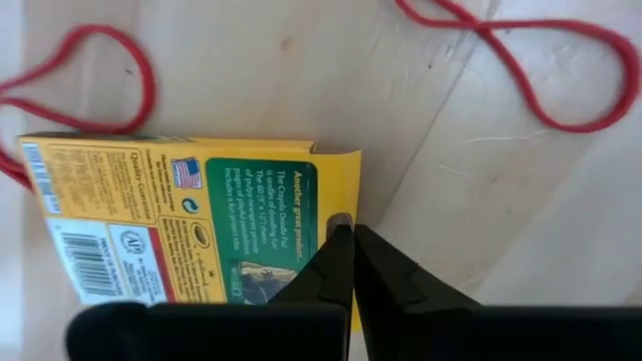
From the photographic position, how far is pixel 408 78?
9.4 cm

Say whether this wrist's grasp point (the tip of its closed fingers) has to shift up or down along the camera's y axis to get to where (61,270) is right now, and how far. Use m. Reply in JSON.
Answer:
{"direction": "down", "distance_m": 0.021}

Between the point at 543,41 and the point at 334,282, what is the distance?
83mm

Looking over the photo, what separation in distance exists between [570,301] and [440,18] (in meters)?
0.105

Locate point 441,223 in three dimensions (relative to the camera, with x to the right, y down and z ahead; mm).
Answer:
(41, 14, 109)

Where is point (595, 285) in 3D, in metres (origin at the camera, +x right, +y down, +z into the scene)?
(0.093, 0.035, 0.109)

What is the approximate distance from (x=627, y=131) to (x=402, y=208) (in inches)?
2.58

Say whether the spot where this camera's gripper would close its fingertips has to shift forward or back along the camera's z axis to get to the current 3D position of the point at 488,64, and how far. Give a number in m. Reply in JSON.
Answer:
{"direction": "back", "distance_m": 0.019}

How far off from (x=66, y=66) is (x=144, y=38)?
0.032 m

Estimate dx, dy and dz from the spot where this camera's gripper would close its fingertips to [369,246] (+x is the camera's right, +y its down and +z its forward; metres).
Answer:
(0.002, -0.001, -0.023)

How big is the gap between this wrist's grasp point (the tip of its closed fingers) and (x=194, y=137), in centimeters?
6.4

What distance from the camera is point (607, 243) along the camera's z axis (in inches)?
4.07

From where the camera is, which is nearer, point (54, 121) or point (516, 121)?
point (516, 121)

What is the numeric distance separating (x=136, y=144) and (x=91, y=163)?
1.9cm

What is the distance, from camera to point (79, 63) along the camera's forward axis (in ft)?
0.353

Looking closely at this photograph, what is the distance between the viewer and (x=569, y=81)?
8.8 cm

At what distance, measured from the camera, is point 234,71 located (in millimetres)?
101

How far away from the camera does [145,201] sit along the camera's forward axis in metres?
0.108

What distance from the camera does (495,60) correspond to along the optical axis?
0.292ft

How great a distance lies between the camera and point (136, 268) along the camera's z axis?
0.121m

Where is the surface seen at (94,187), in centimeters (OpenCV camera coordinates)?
(-7.6, 0.2, 10.9)

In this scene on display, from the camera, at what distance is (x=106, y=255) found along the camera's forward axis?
12.0 cm

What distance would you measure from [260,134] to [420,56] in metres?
0.055
